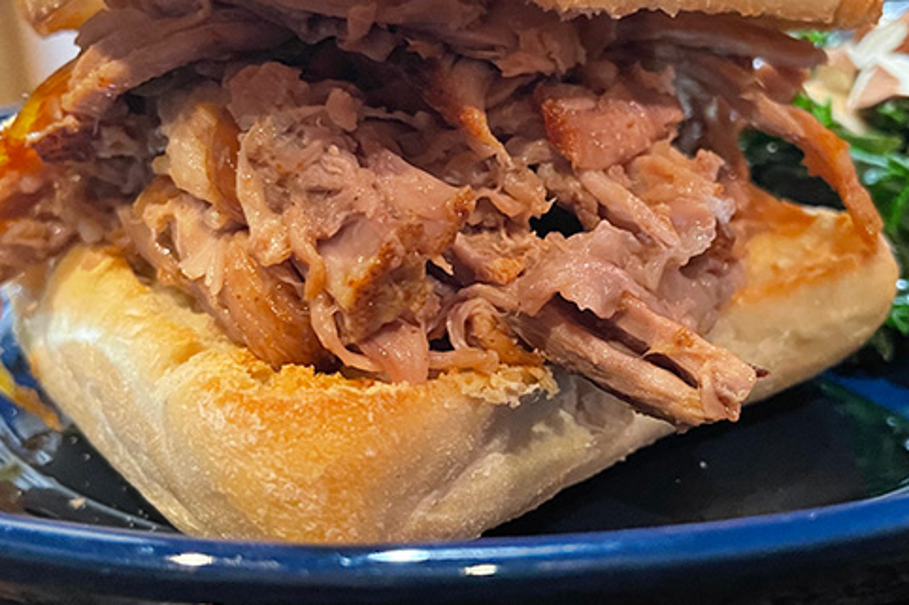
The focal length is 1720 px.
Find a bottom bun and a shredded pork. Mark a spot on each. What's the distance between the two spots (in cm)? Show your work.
Bottom bun: pixel (391, 434), depth ≈ 19.2 cm
Shredded pork: pixel (415, 181), depth ≈ 20.1 cm
Difference across the image ≈ 2.9 cm
Depth difference = 20.1 − 19.2 = 0.9 cm
Distance = √(difference across the image² + depth difference²) = √(2.9² + 0.9²) = 3.0 cm
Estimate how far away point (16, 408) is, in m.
0.23
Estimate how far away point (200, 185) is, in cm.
20.4
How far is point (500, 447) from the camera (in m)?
0.20
